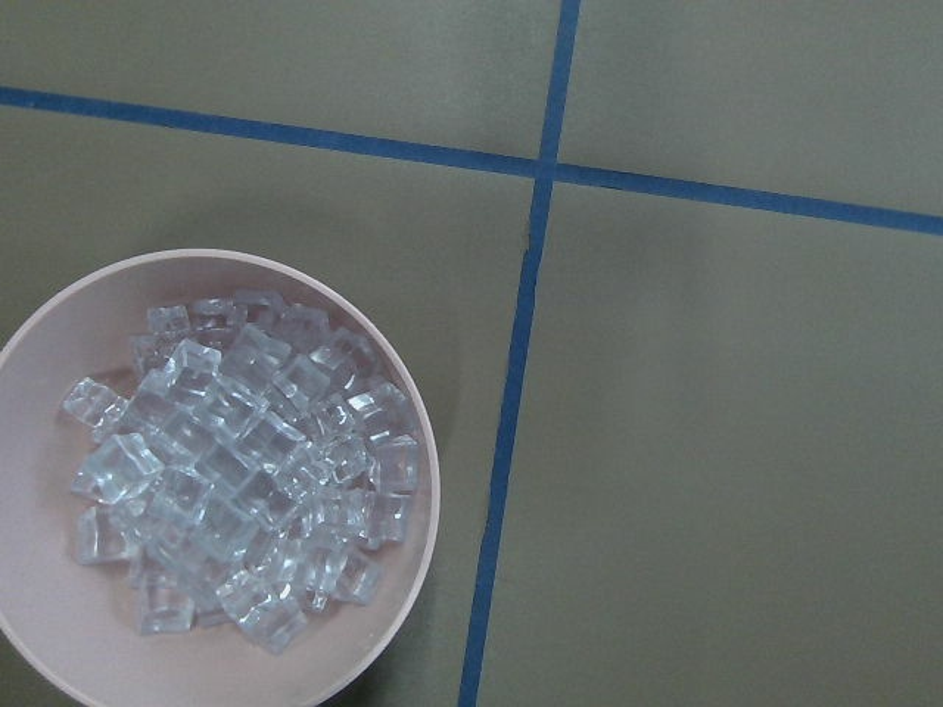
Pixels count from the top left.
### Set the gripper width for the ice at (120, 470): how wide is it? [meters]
roughly 0.027 metres

